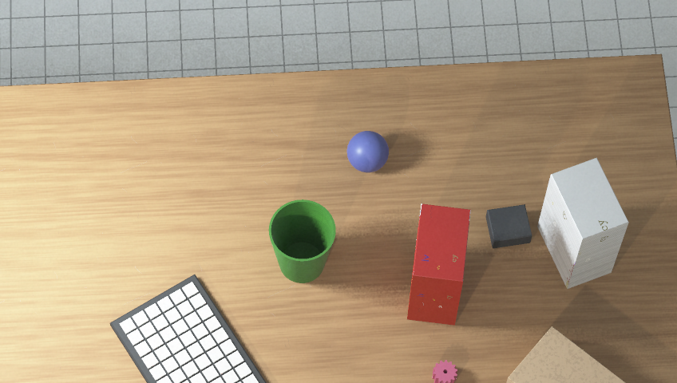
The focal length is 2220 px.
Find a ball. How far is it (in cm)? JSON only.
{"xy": [367, 152], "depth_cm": 297.1}
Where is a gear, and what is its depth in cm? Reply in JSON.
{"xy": [445, 373], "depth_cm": 289.5}
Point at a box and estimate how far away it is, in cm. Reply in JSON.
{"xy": [582, 223], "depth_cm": 280.7}
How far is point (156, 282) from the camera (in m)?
2.95
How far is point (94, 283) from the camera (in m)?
2.94
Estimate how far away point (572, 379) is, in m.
2.85
